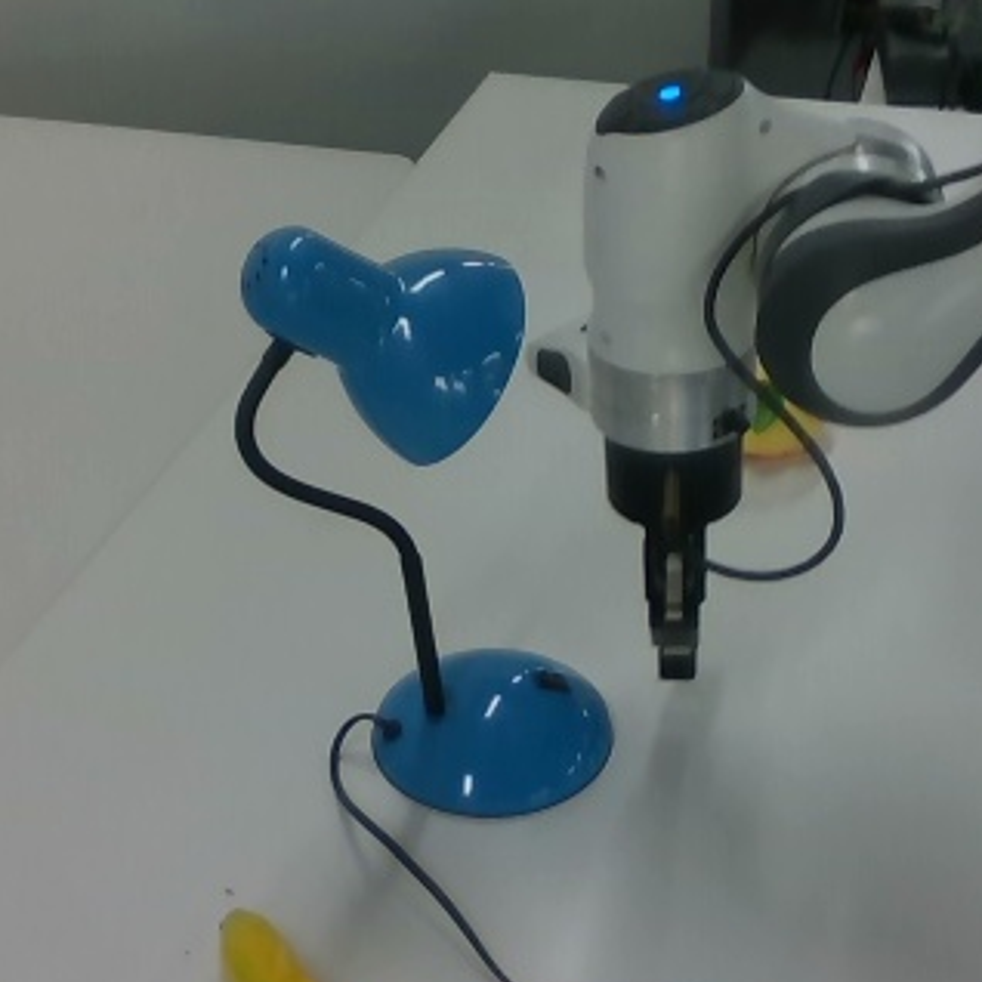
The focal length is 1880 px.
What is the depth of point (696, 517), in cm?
98.7
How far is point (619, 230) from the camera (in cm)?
88.9
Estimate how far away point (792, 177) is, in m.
0.888
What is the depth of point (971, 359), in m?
0.832
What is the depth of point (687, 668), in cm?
107.8
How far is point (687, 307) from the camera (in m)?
0.906
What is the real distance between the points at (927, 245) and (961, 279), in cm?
2.1
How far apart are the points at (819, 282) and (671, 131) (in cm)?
10.5
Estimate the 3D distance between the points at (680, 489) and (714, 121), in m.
0.200
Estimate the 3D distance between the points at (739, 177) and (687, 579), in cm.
22.6
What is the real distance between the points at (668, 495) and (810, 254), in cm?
18.7
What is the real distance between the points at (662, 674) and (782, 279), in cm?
32.5
